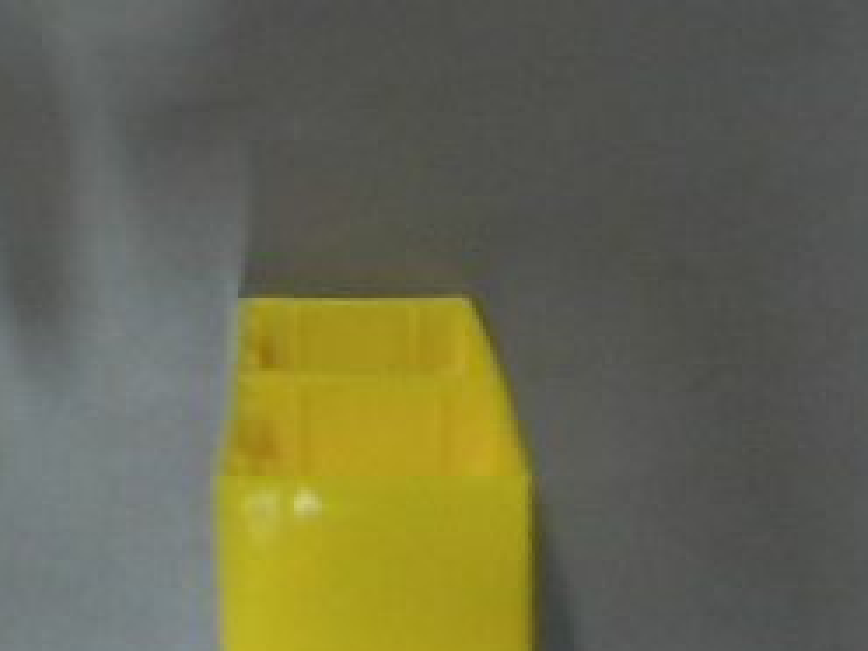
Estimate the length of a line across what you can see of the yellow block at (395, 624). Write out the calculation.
Real span ≈ 3.0 cm
Endpoints: (222, 624), (530, 624)
Span in the image = 530 - 222 = 308 px
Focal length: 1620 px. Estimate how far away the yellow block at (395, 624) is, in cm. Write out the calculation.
Depth = focal length * real span / span in the image = 1620 * 3.0 / 308 = 15.8 cm
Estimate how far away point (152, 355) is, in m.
0.210
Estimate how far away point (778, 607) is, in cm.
21.4
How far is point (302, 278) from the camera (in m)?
0.207
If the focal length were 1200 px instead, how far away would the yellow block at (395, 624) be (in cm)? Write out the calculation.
Depth = focal length * real span / span in the image = 1200 * 3.0 / 308 = 11.7 cm
